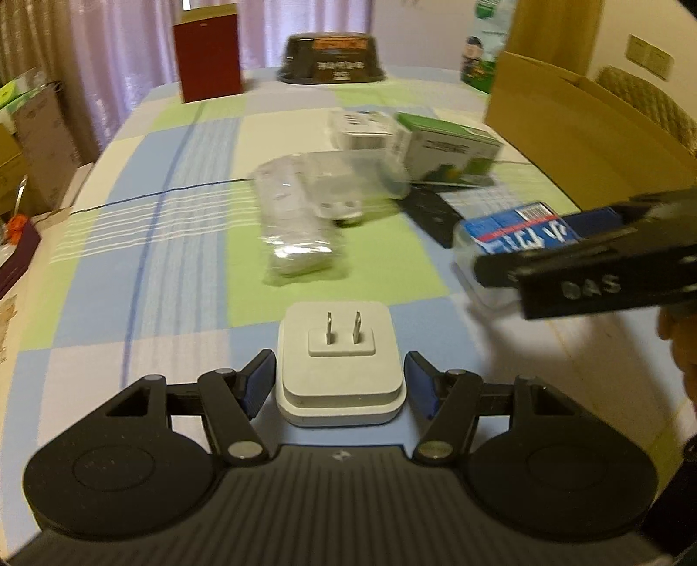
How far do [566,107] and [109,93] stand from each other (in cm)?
167.3

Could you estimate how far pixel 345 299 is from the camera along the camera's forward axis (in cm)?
21.0

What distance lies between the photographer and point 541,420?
0.205 ft

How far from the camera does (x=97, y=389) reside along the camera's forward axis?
0.153 m

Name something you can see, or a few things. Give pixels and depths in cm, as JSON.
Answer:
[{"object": "checked-cloth bench", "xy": [174, 278], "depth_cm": 21.5}, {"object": "white square plug adapter", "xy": [339, 364], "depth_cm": 13.6}]

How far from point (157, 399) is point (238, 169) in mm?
282

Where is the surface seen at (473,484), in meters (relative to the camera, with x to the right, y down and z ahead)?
(0.024, 0.038, 0.048)

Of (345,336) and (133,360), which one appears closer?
(345,336)

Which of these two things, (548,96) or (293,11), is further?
(293,11)

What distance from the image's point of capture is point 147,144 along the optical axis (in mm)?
354

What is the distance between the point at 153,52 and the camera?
99.9 cm

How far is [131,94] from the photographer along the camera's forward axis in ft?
3.547

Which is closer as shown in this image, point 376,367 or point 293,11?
point 376,367

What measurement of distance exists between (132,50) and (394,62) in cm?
115.2

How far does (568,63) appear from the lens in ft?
2.195

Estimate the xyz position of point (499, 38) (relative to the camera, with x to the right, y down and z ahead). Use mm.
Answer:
(312, -472, 453)

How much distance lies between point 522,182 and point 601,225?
18.3 centimetres

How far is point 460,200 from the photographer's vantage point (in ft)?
0.958
